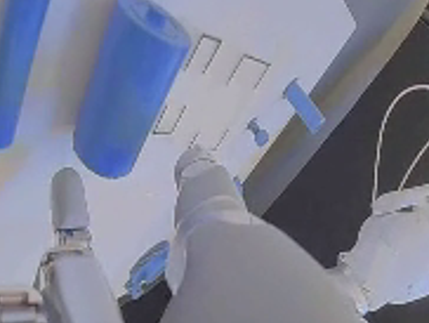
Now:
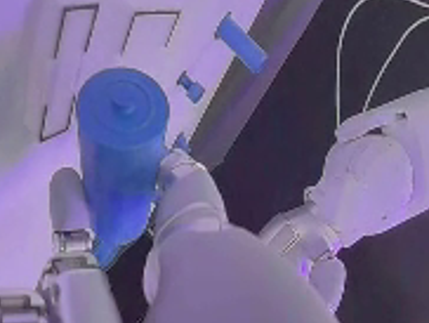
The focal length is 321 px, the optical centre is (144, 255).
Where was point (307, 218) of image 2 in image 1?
[340, 278]
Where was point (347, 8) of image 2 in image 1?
[391, 96]
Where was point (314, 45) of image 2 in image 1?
[357, 127]
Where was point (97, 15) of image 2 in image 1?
[219, 48]
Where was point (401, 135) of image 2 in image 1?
out of view
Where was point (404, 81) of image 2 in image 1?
out of view
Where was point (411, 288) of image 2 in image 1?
out of view
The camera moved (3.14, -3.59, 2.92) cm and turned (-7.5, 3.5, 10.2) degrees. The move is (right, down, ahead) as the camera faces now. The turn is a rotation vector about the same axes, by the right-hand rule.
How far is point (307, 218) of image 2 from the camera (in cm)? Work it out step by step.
Match in image 1: (340, 278)
Lens distortion: too large to triangulate
Depth ≈ 31.4 cm
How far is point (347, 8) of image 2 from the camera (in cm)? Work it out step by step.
Match in image 1: (391, 96)
Lens distortion: too large to triangulate
Depth ≈ 52.7 cm
